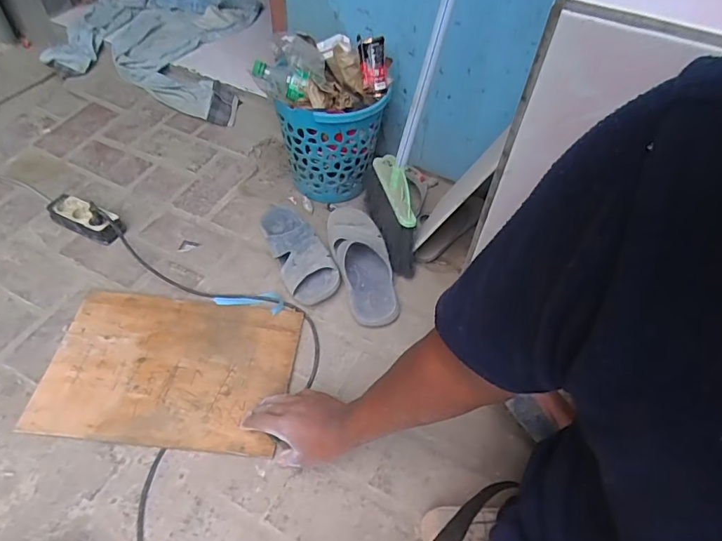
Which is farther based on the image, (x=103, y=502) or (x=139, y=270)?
(x=139, y=270)

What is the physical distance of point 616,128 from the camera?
0.618 feet

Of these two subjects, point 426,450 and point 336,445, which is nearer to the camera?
point 336,445

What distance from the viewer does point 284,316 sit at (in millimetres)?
842

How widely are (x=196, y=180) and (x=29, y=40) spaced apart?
950 millimetres

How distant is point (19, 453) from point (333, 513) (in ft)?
1.615

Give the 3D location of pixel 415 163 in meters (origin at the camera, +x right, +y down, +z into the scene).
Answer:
(0.133, -0.261, 1.143)

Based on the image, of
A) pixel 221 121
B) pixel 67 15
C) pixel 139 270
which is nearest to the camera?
pixel 139 270

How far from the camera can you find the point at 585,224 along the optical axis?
0.636 ft

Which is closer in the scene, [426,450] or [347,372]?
[426,450]

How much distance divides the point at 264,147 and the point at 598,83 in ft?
2.940

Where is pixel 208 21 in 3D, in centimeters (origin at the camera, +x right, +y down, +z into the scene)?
(-45.9, -75.1, 141.8)

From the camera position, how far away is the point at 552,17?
35.5 centimetres

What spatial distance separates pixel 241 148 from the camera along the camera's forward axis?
3.734 ft

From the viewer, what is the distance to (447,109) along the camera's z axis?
1.024 metres

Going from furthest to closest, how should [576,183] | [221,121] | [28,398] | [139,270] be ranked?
[221,121], [139,270], [28,398], [576,183]

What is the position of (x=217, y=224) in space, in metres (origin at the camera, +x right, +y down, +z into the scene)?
(-0.307, -0.099, 1.007)

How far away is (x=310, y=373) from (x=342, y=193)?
17.40 inches

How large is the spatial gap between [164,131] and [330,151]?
49.8cm

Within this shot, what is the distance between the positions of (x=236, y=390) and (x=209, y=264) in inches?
11.31

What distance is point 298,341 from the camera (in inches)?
32.50

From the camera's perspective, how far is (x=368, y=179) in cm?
105.5

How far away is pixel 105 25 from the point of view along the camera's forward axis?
137.8 centimetres
